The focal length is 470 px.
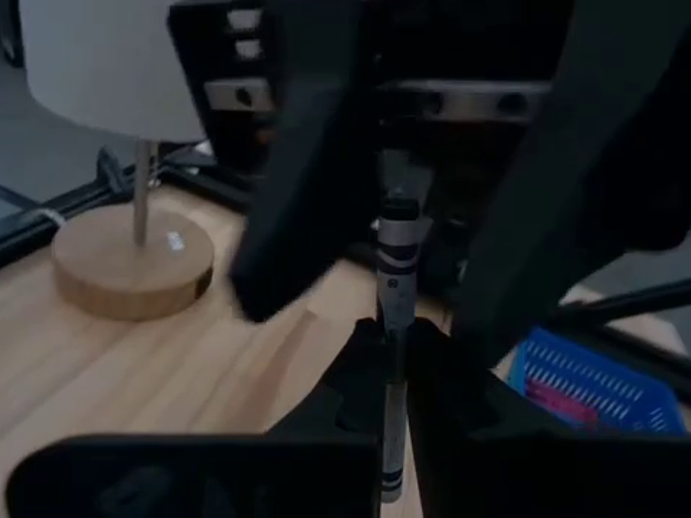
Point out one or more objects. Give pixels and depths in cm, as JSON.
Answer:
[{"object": "thin grey-white wax crayon", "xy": [396, 274], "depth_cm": 9.9}]

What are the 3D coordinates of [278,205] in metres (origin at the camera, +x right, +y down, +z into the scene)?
(-0.012, -0.009, 0.081)

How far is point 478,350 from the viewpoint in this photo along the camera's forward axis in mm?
66

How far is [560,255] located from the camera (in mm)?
76

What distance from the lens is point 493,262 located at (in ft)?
0.219

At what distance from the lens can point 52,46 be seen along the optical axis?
29.2 cm

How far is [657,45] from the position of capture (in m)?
0.078

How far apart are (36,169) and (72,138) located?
36.7 centimetres

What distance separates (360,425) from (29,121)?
2.931 metres

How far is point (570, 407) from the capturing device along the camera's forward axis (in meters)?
0.456

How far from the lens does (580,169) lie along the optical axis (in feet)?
0.236

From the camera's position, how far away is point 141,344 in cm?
38.7

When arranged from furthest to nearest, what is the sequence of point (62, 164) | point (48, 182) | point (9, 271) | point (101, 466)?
point (62, 164) > point (48, 182) > point (9, 271) > point (101, 466)

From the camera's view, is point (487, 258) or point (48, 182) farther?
point (48, 182)

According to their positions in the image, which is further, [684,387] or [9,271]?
[684,387]

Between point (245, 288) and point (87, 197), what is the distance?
507 millimetres

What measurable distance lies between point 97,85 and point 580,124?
1.006ft

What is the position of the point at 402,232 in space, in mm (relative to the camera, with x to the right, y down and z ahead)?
(12, -5, 97)
